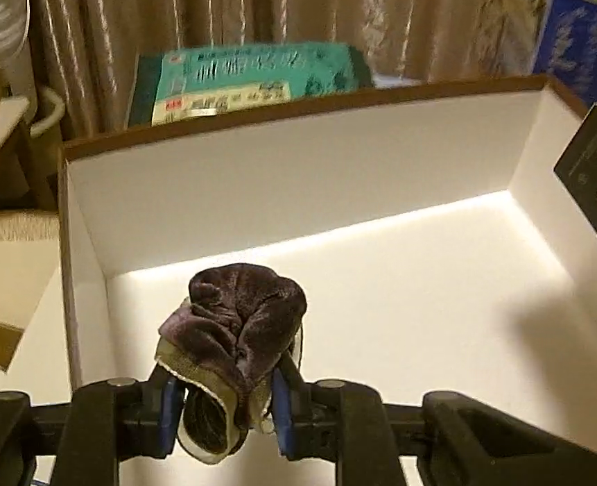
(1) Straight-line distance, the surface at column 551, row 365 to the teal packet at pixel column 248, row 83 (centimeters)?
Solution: Close to 31.7 cm.
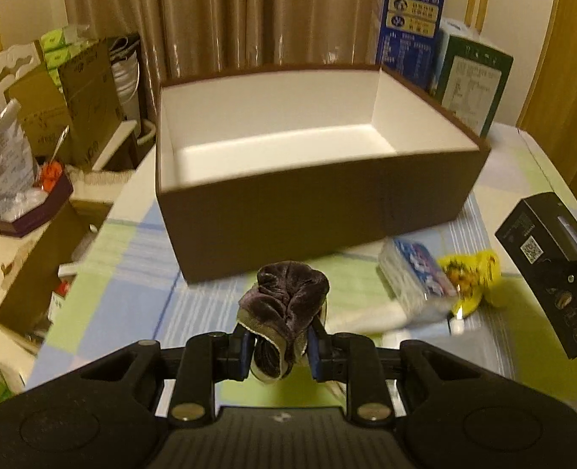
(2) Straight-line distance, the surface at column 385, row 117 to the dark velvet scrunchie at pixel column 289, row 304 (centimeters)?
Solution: Close to 42.9 cm.
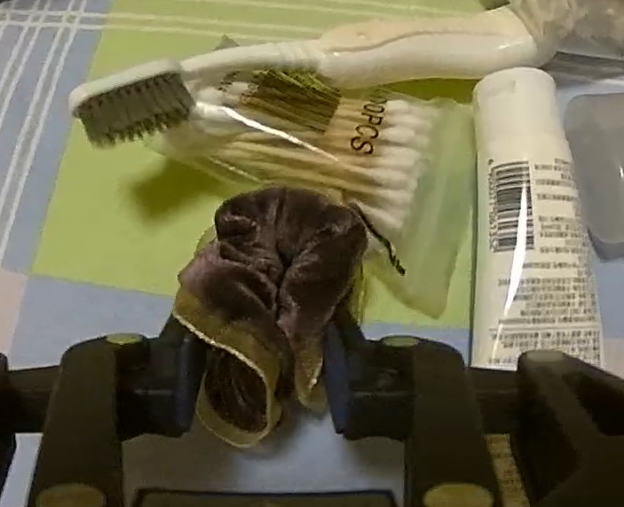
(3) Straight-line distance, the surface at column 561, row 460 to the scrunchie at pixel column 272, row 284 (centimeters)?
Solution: Close to 7.0 cm.
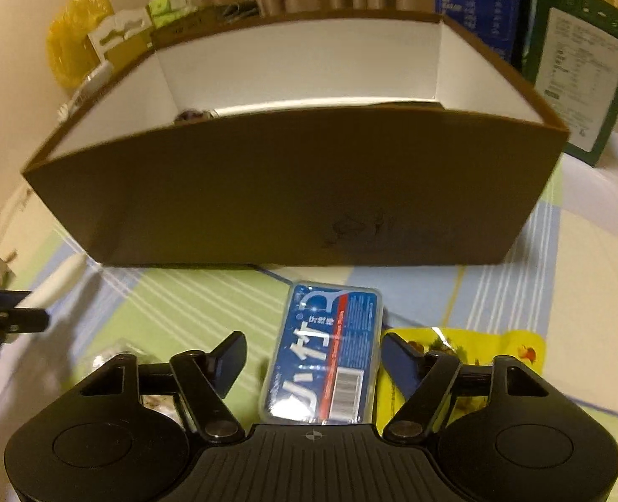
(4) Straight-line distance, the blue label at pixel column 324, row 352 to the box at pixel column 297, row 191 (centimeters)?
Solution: Close to 7.8 cm.
